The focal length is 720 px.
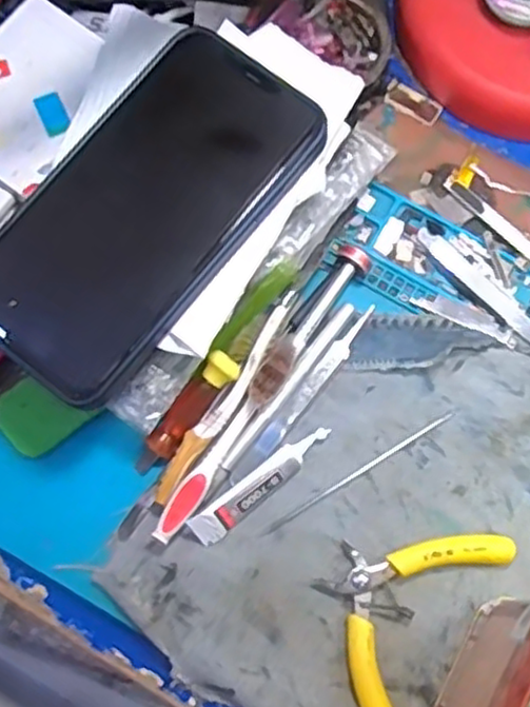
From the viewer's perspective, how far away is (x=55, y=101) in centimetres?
35.7

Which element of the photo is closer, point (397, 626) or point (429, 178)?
point (397, 626)

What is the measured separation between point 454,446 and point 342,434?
54 mm

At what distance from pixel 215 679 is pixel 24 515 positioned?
113 millimetres

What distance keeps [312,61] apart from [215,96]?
5.3 cm

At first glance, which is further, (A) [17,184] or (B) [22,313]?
(A) [17,184]

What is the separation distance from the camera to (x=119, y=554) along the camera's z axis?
324 millimetres

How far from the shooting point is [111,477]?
334 millimetres

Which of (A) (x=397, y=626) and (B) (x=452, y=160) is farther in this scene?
(B) (x=452, y=160)

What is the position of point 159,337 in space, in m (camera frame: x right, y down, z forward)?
(-0.042, -0.006, 0.295)

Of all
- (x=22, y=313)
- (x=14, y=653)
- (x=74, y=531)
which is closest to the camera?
(x=22, y=313)

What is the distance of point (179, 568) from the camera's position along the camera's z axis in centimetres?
32.2

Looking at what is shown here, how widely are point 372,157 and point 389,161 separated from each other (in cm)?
2.7

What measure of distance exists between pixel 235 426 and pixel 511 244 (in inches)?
6.69

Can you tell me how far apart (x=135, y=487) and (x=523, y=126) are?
0.279 metres

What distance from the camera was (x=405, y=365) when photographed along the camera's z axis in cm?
34.7

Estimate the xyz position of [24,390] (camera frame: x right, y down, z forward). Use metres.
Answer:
(-0.112, 0.018, 0.344)

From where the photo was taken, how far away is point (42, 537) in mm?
325

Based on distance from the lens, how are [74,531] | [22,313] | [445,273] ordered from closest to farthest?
[22,313]
[74,531]
[445,273]

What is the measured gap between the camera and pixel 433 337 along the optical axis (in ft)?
1.148

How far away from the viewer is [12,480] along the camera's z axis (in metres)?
0.336

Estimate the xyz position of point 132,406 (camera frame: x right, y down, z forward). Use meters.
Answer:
(-0.057, 0.023, 0.314)

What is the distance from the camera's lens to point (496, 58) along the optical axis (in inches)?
15.13
